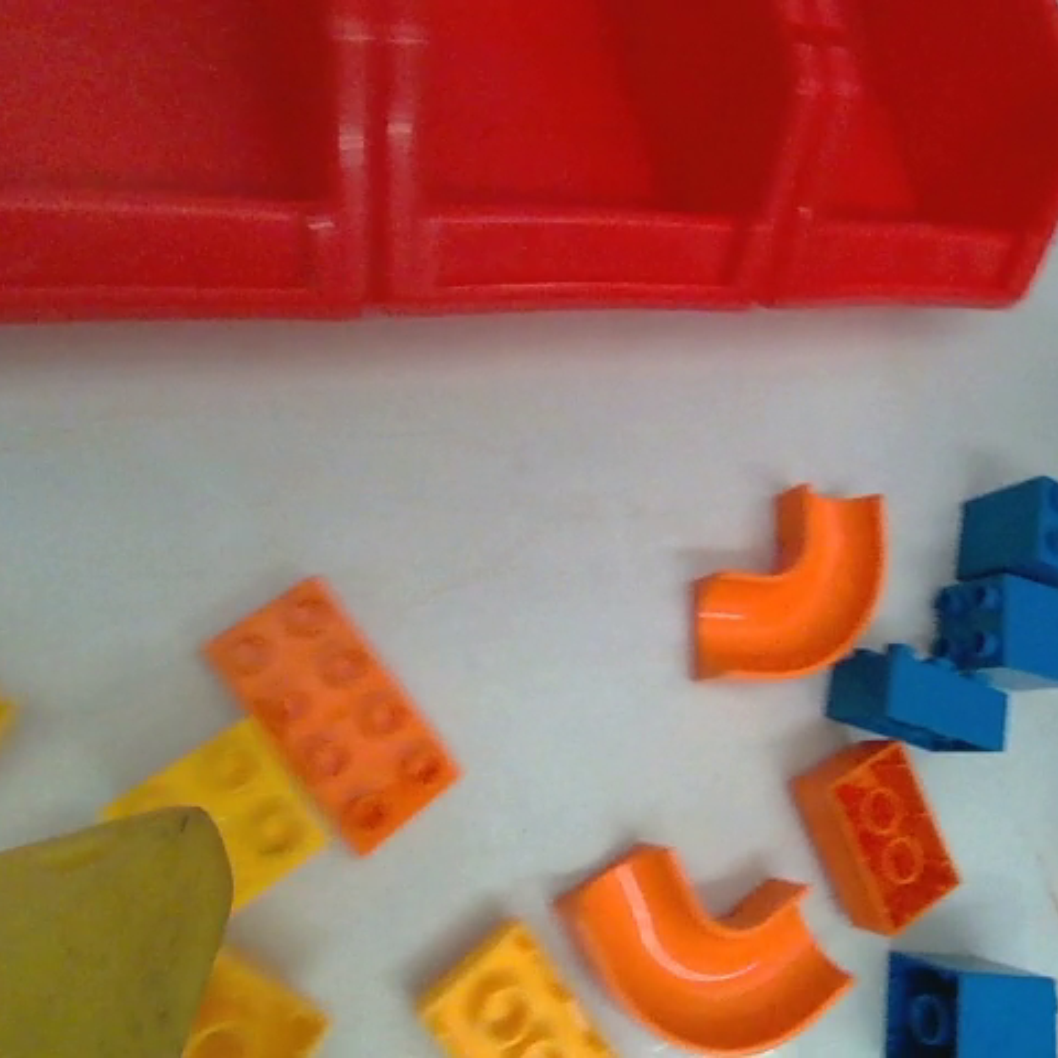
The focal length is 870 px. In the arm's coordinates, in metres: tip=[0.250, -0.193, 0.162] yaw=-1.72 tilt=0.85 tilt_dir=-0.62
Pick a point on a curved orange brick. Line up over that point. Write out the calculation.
Curved orange brick: pixel (686, 995)
Going straight down, the gripper lands at: (401, 814)
Gap right in the picture: about 0.077 m
Gap up in the picture: about -0.047 m
Picture right, in the arm's axes = (cos(yaw), sin(yaw)) = (cos(-1.72), sin(-1.72)) = (-0.149, -0.989)
Picture up, in the arm's axes = (-sin(yaw), cos(yaw)) = (0.989, -0.149)
Move = gap right * picture right + gap up * picture up = 0.077 * (-0.149, -0.989) + (-0.047) * (0.989, -0.149) = (-0.058, -0.069) m
Goal = tip + move = (0.250, -0.193) + (-0.058, -0.069) = (0.192, -0.262) m
Length of the move = sqrt((-0.058)^2 + (-0.069)^2) = 0.090 m
Lined up before moving (within 0.02 m)? 0.090 >= 0.02, so no
